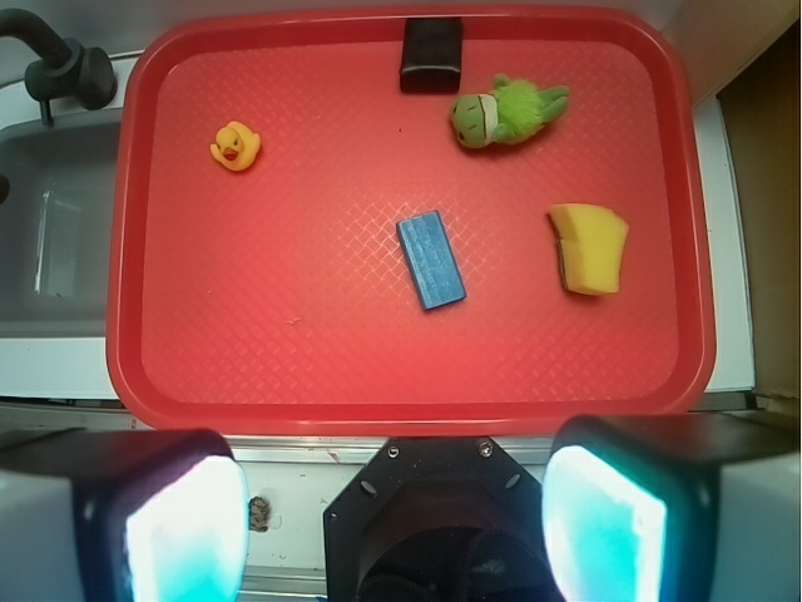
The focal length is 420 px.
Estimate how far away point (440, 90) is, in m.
0.295
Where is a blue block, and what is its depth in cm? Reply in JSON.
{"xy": [431, 258], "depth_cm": 27.3}
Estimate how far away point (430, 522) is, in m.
0.197
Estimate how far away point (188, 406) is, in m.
0.282
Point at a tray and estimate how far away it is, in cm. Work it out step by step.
Location: (288, 365)
Opposite edges: (114, 224), (703, 219)
Size in pixels = √((703 - 114)² + (224 - 219)²) = 589 px
Real size ≈ 40.9 cm
Distance from the camera = focal length · real size / size in pixels = 420 · 40.9 / 589 = 29.2 cm
